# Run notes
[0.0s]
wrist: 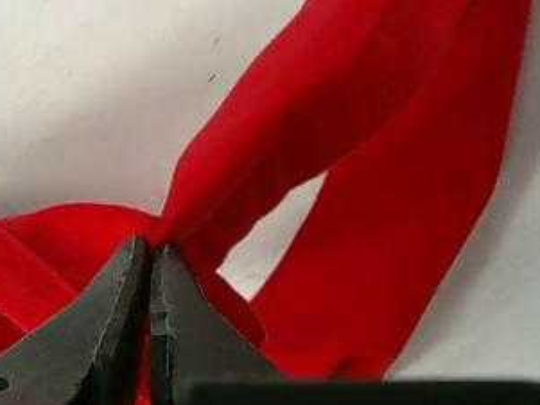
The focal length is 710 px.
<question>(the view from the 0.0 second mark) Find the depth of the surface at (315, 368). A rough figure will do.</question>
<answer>approximately 380 mm</answer>
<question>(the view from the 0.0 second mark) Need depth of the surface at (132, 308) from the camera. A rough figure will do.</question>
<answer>approximately 106 mm</answer>
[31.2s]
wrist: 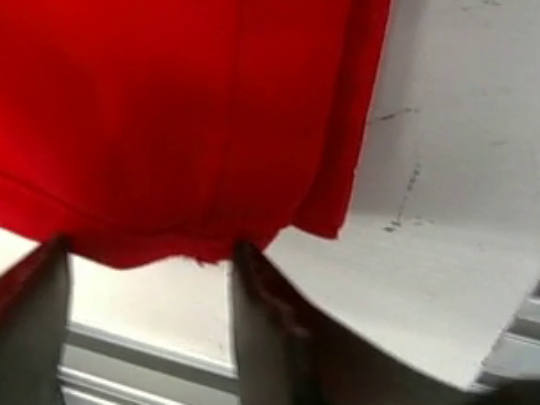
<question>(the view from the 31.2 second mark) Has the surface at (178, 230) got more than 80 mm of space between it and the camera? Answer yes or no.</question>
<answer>yes</answer>
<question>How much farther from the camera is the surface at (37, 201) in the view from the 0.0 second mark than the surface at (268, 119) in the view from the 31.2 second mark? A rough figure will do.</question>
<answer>387 mm</answer>
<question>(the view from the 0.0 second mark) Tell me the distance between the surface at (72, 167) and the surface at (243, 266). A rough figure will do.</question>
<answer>approximately 154 mm</answer>
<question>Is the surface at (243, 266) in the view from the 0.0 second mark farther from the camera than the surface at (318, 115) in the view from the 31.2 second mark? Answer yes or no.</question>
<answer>yes</answer>
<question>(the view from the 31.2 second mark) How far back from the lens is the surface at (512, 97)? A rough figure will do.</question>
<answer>approximately 127 mm</answer>
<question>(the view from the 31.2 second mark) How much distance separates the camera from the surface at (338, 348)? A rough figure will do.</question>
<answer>approximately 91 mm</answer>
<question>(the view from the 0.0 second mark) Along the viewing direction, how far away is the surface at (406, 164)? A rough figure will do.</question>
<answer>approximately 349 mm</answer>
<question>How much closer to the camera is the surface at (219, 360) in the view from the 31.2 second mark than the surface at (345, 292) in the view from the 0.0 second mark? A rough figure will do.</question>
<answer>148 mm</answer>
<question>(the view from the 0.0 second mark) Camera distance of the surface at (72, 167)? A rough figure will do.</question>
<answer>approximately 493 mm</answer>
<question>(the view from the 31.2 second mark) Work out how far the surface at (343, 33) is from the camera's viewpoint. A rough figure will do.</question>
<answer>approximately 117 mm</answer>
